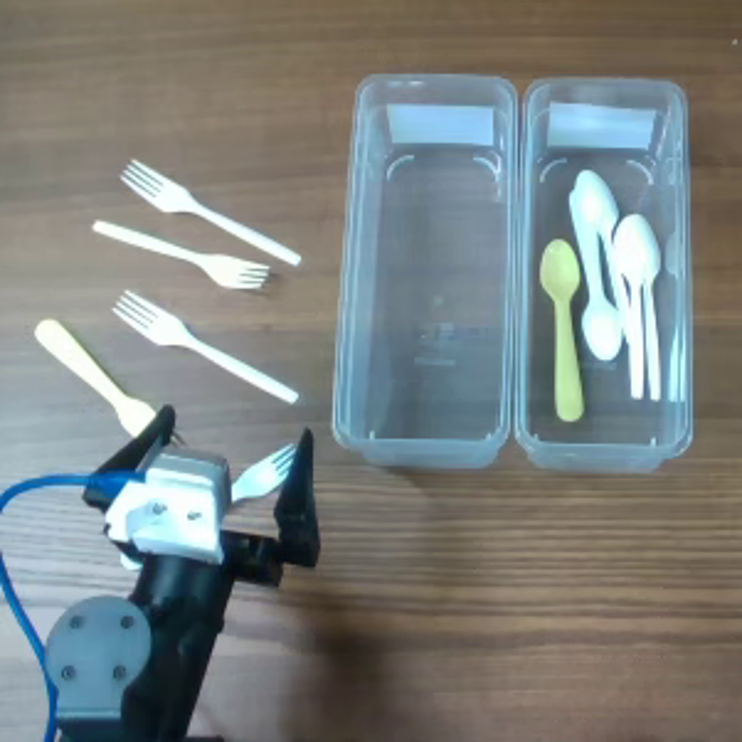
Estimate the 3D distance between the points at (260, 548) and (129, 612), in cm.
10.3
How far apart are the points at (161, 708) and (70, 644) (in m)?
0.083
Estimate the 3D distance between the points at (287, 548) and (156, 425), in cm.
12.2
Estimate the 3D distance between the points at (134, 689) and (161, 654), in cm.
2.5
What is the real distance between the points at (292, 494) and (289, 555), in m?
0.055
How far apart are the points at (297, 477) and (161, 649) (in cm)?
14.7
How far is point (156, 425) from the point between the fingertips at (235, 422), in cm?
5.1
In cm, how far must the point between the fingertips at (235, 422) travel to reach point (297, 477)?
7.3
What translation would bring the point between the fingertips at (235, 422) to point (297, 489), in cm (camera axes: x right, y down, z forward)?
5.1, 4.1, -4.9
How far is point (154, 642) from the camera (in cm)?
60.5
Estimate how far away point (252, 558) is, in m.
0.690
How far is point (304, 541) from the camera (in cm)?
71.5
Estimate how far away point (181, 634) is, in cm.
67.5
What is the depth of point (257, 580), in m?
0.735
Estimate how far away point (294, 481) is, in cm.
71.9
